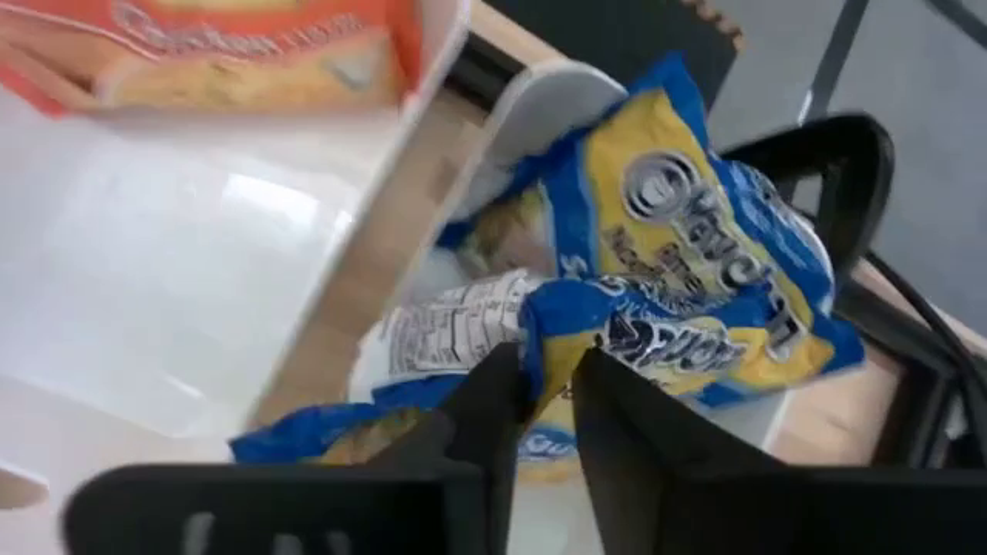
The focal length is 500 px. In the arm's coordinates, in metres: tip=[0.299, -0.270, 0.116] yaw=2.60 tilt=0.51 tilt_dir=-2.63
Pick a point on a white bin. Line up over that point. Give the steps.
White bin: pixel (179, 216)
Where the gripper would land: (451, 341)
Error right in the image ~ -0.109 m
Error up in the image ~ 0.049 m
Image right, in the arm's axes = (cos(yaw), sin(yaw)) = (cos(2.60), sin(2.60)) = (-0.857, 0.516)
Image up, in the arm's axes = (-sin(yaw), cos(yaw)) = (-0.516, -0.857)
Move = error right * image right + error up * image up = -0.109 * (-0.857, 0.516) + 0.049 * (-0.516, -0.857) = (0.068, -0.098) m
Goal = tip + move = (0.299, -0.270) + (0.068, -0.098) = (0.367, -0.368) m
Length of the move = sqrt(0.068**2 + (-0.098)**2) = 0.119 m
Lined up before moving (within 0.02 m)? 0.119 >= 0.02, so no
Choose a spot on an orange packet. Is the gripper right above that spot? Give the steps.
Orange packet: pixel (97, 54)
Where the gripper would land: (451, 341)
Error right in the image ~ -0.117 m
Error up in the image ~ 0.087 m
Image right, in the arm's axes = (cos(yaw), sin(yaw)) = (cos(2.60), sin(2.60)) = (-0.857, 0.516)
Image up, in the arm's axes = (-sin(yaw), cos(yaw)) = (-0.516, -0.857)
Move = error right * image right + error up * image up = -0.117 * (-0.857, 0.516) + 0.087 * (-0.516, -0.857) = (0.055, -0.135) m
Goal = tip + move = (0.299, -0.270) + (0.055, -0.135) = (0.354, -0.405) m
Length of the move = sqrt(0.055**2 + (-0.135)**2) = 0.146 m
Lined up (within 0.02 m)? 0.146 >= 0.02, so no
